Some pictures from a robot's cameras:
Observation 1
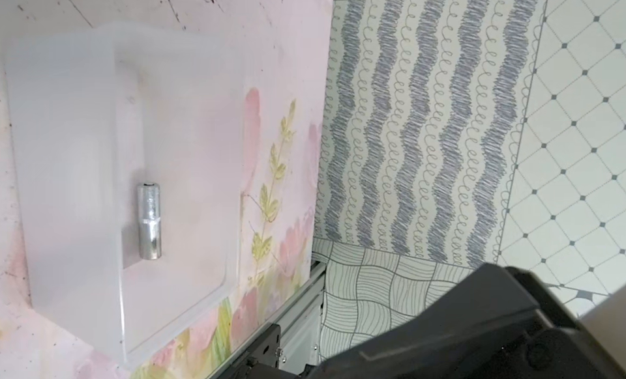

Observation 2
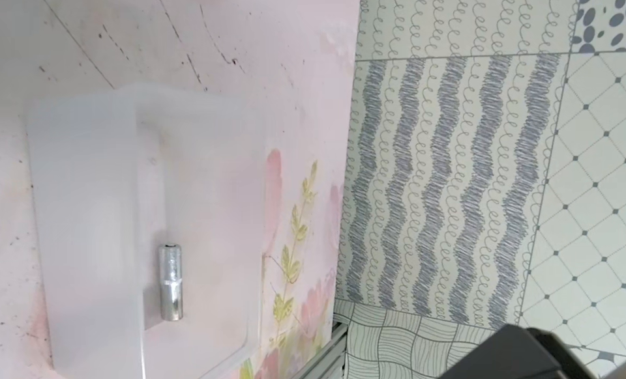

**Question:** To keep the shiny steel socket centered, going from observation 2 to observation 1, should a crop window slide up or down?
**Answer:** up

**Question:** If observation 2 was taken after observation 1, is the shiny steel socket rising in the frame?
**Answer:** no

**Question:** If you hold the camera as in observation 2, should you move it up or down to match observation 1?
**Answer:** down

